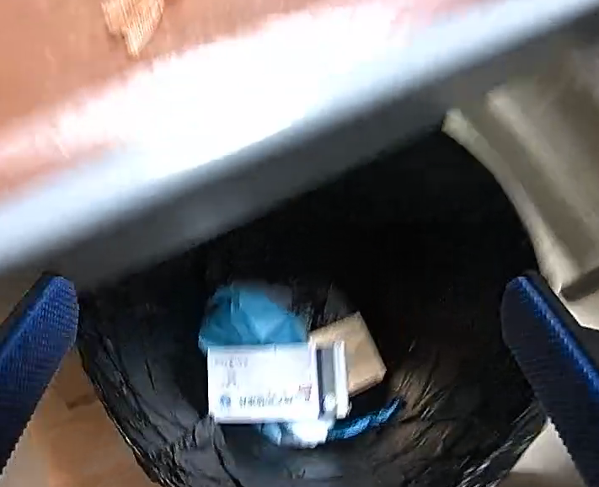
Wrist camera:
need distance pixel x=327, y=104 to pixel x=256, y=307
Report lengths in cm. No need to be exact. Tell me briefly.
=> Roughly 25 cm.
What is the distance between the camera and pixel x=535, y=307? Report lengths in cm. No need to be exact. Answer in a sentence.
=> Pixel x=535, y=307 sits about 9 cm away.
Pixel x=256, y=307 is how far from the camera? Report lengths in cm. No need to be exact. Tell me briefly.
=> Roughly 35 cm from the viewpoint.
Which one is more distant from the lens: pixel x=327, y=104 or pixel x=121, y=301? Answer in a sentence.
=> It would be pixel x=121, y=301.
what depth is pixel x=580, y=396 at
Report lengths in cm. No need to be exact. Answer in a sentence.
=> It's roughly 7 cm from the lens.
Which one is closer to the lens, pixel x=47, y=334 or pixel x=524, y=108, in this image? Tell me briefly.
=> Looks like pixel x=47, y=334.
